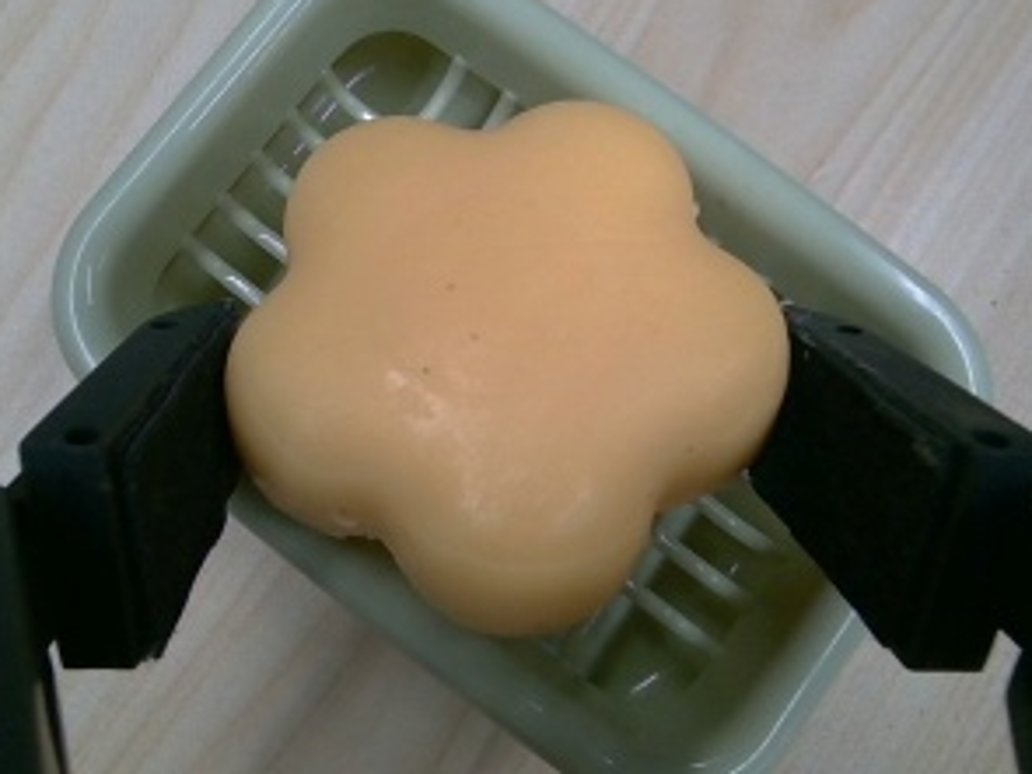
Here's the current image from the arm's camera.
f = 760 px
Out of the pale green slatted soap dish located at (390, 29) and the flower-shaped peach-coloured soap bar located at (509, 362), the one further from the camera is the pale green slatted soap dish.
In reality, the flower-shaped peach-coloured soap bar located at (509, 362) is 5.9 cm wide.
